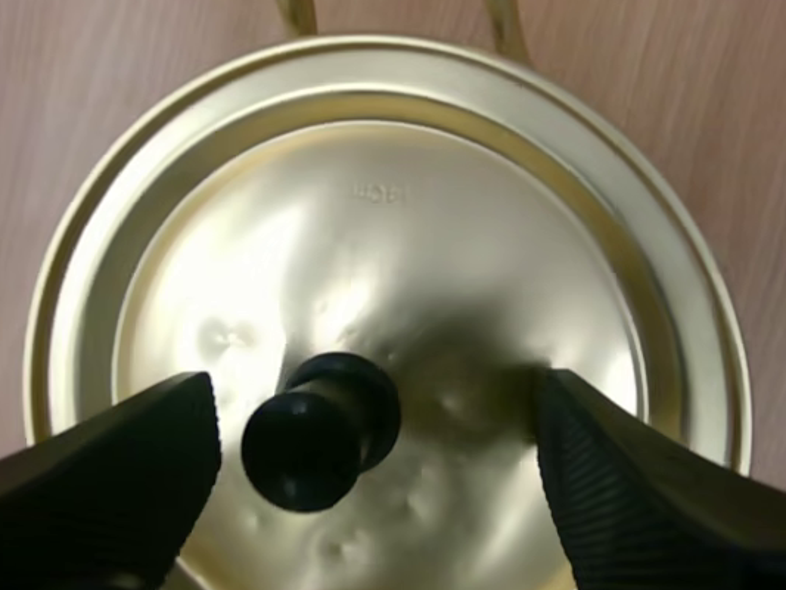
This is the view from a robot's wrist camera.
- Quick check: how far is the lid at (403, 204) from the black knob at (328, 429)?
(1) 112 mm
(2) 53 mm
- 2
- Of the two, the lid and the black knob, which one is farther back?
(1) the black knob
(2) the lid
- 2
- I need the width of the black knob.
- 21 mm.
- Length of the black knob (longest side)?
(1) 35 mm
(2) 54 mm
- 1
